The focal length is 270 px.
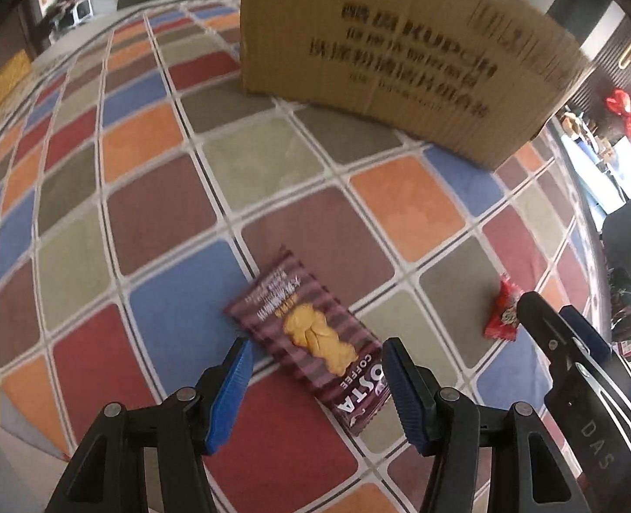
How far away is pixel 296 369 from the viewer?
11.5 centimetres

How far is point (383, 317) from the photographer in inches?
5.40

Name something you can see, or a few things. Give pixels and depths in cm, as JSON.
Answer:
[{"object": "biscuit packet", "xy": [316, 340], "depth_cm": 11.9}]

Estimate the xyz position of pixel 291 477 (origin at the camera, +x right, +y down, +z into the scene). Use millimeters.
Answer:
(-12, 105, 96)

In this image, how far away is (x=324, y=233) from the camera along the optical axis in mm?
150

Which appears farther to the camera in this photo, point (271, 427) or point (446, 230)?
point (446, 230)

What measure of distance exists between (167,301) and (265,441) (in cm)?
8.6

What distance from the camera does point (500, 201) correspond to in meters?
0.188

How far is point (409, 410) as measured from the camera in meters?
0.074

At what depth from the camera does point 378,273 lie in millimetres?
146

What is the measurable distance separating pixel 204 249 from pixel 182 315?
37 mm

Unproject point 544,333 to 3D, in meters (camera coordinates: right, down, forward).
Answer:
(0.107, 0.034, 0.087)

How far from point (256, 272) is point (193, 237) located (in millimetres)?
42

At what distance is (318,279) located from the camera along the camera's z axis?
5.50 inches

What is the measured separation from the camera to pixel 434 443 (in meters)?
0.057

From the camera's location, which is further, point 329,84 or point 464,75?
point 329,84

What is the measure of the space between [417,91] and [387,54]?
3.5 centimetres
